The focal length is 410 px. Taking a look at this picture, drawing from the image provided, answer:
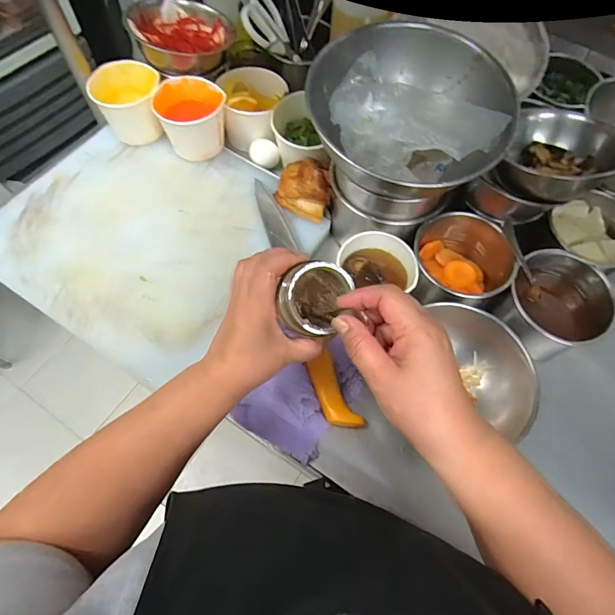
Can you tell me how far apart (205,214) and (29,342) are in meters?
1.123

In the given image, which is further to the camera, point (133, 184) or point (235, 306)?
point (133, 184)

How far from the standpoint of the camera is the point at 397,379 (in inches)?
10.69

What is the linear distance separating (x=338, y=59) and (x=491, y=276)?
31.8cm

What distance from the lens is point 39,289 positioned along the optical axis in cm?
51.0

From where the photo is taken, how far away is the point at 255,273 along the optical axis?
343 millimetres

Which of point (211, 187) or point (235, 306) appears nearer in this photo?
point (235, 306)

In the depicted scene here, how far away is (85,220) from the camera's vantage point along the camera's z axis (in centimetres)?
56.5

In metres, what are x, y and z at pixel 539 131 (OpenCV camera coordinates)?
(0.278, -0.212, 0.488)

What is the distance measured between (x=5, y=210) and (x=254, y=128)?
370 mm

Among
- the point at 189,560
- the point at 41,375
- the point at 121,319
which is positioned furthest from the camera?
the point at 41,375

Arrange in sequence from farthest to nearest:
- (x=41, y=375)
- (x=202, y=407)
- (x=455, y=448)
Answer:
1. (x=41, y=375)
2. (x=202, y=407)
3. (x=455, y=448)

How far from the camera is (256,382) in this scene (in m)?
0.357

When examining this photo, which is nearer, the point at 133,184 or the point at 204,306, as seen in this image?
the point at 204,306

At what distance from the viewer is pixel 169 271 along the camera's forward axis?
52.1 cm

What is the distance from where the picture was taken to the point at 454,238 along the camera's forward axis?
0.528 m

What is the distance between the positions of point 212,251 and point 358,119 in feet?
0.812

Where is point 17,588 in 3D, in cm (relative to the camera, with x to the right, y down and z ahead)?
(-16.2, 15.6, 22.6)

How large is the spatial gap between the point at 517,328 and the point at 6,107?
62.92 inches

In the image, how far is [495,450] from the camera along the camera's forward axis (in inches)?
10.75

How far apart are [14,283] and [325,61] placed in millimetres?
459

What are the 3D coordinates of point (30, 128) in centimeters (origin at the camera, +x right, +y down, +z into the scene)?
(-94.8, -61.5, 139.4)

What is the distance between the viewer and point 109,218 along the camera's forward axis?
0.567 meters
